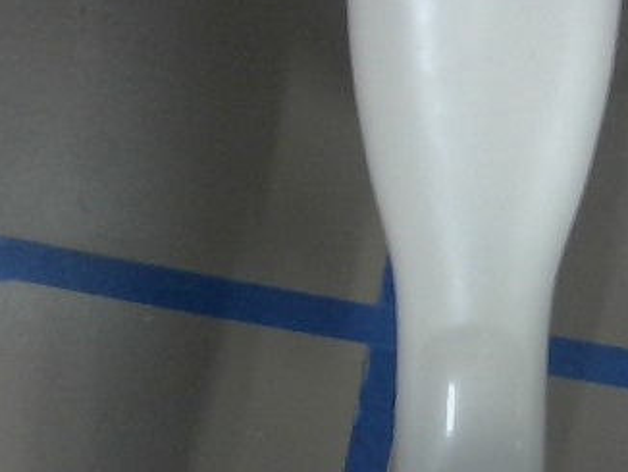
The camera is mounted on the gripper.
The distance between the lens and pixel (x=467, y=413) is 0.13 m.
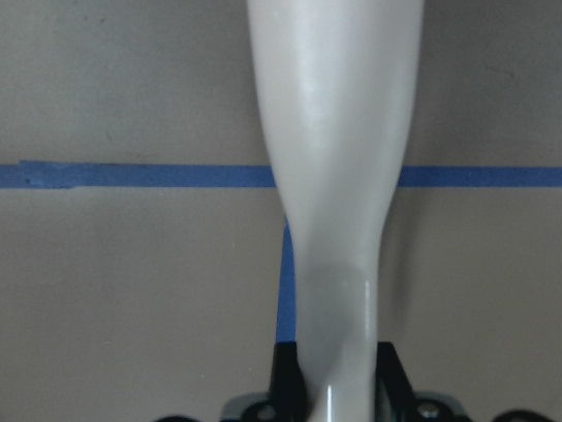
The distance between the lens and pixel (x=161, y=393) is 0.25 m.
